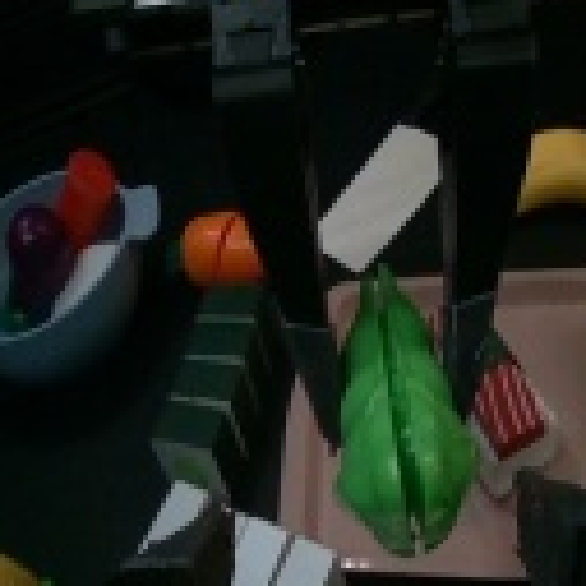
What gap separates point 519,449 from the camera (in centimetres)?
32.4

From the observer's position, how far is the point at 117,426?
438 millimetres

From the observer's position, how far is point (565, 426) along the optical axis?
357 mm

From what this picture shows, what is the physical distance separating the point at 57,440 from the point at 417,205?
253mm

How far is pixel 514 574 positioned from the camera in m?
0.314

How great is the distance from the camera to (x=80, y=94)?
661 millimetres

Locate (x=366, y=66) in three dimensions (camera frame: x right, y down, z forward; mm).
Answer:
(60, -133, 589)

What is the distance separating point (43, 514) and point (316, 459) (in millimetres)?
158

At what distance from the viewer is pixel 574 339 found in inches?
15.26

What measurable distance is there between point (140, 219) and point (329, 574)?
228mm

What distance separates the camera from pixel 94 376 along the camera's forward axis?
0.467m

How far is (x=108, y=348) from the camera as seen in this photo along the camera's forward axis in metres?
0.459

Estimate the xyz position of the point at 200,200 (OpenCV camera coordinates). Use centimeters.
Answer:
(-6.5, -4.8, 54.1)

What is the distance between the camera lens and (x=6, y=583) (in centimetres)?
30.9

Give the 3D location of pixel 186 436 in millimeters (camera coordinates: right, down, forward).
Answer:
(-53, 55, 370)

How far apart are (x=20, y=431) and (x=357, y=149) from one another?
0.267 m
